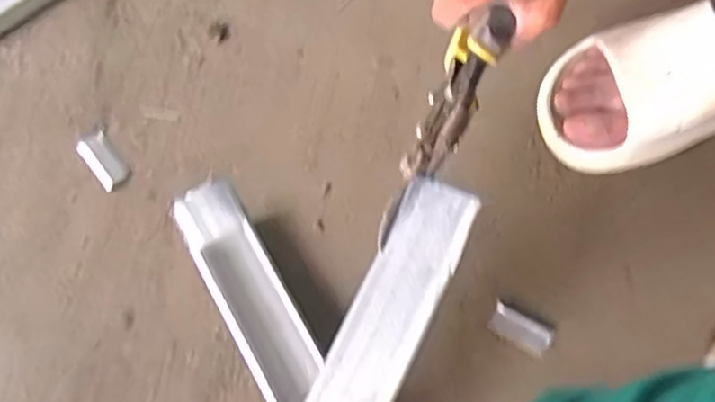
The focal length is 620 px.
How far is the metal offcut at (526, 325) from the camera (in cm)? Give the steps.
Edges: (492, 313), (552, 345)
Actual size ≈ 5.4 cm
Apparent size = √((552 - 492)² + (345 - 313)²) = 68 px
Distance = focal length · actual size / apparent size = 620 · 5.4 / 68 = 49.2 cm
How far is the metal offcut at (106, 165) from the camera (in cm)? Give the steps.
Edges: (85, 136), (121, 186)
Actual size ≈ 5.3 cm
Apparent size = √((121 - 85)² + (186 - 136)²) = 62 px
Distance = focal length · actual size / apparent size = 620 · 5.3 / 62 = 53.0 cm
